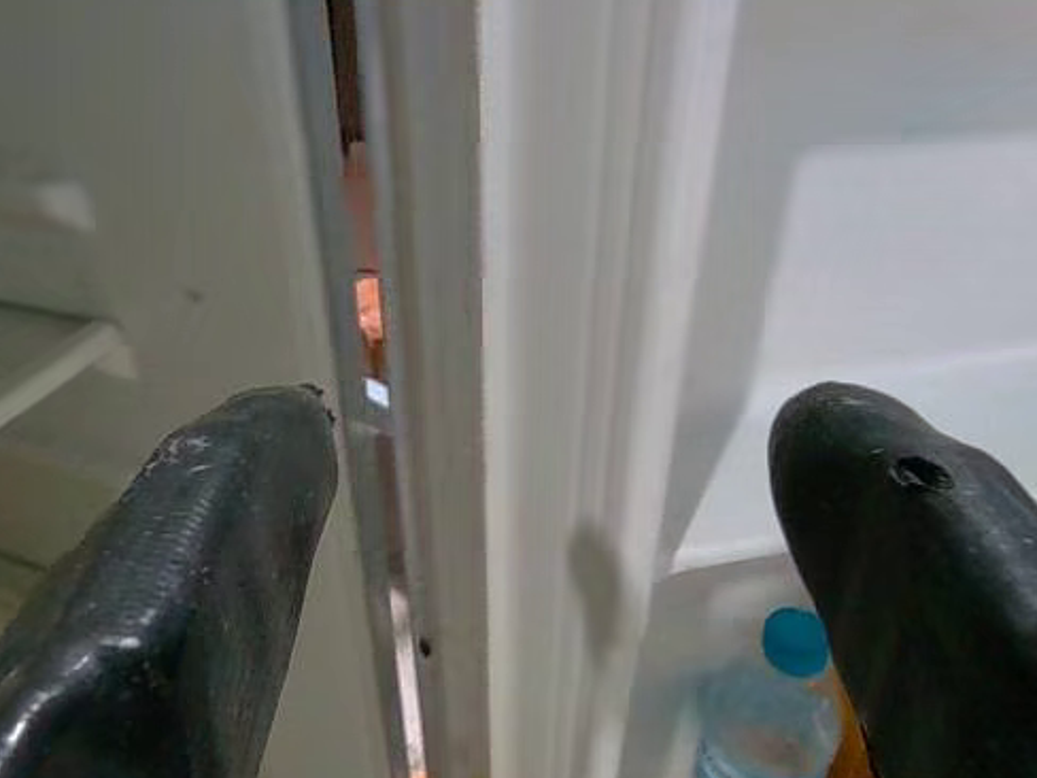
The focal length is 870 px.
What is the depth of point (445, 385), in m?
0.288
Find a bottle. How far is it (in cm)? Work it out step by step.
Pixel: (770, 715)
Endpoints: (702, 727), (838, 740)
Size in pixels = √((838 − 702)² + (740 − 727)²) = 137 px
Physical size ≈ 6.2 cm
Distance from the camera = focal length × physical size ÷ size in pixels = 870 × 6.2 ÷ 137 = 39.4 cm
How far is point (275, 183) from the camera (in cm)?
26.9
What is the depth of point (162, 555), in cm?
6.3
